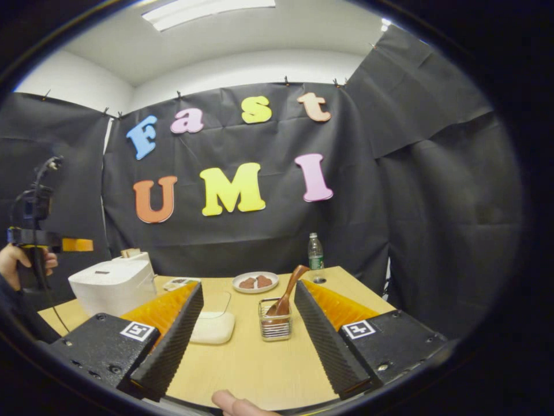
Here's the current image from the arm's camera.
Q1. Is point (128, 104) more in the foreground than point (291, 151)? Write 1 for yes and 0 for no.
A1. 0

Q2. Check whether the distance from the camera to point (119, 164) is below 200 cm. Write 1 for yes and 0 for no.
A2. 1

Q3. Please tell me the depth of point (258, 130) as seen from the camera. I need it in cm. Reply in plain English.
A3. 105 cm, roughly.

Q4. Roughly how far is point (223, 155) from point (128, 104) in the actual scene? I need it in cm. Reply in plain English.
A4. That's roughly 172 cm.

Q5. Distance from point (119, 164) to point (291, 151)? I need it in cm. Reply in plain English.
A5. I get 116 cm.

